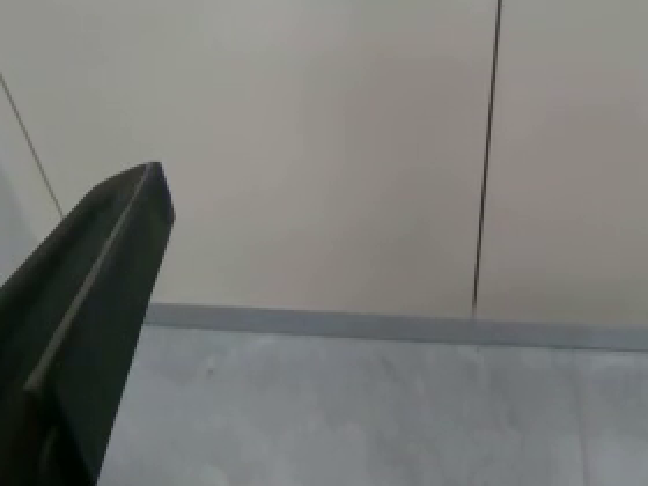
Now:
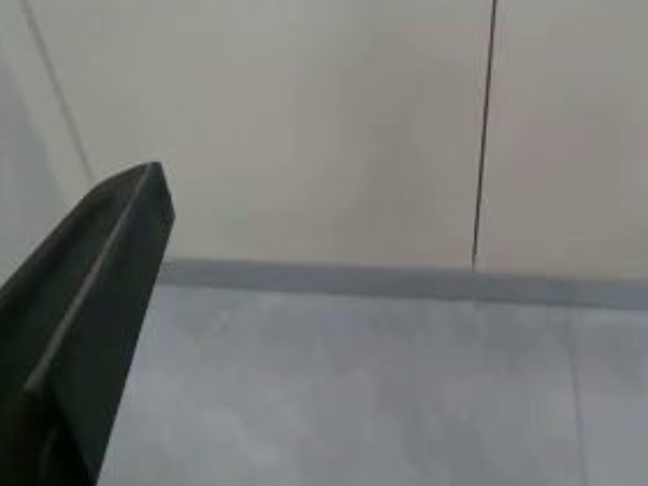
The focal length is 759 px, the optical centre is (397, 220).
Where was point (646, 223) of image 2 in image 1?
out of view
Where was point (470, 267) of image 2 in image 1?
[471, 317]
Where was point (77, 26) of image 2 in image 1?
[44, 65]
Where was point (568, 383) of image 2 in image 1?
[574, 432]
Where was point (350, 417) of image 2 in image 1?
[343, 471]
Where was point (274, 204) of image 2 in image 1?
[261, 248]
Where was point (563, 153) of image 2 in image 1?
[570, 199]
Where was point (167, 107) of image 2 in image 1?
[144, 149]
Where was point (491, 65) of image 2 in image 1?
[493, 108]
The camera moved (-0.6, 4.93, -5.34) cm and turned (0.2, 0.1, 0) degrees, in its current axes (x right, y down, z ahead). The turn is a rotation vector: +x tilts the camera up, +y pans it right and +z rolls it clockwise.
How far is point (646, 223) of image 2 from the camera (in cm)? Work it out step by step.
Same point in image 1: out of view, so can't triangulate
Depth by eye ≈ 81.1 cm
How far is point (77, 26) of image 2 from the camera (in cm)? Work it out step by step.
Same point in image 1: (44, 65)
Lens distortion: small
With the camera's turn undone = (44, 65) rotated by (-0.2, -0.1, 0) degrees = (43, 68)
Parallax in y = 68 - 26 = 42 px
Pixels from centre = 68 - 220 = -152 px
Depth = (focal length × move down - pixels from centre × move ahead) / parallax = (759 × 4.93 - (-152) × (-5.34)) / 42 = (3741.87 - 811.68) / 42 = 2930.19 / 42 = 69.8 cm
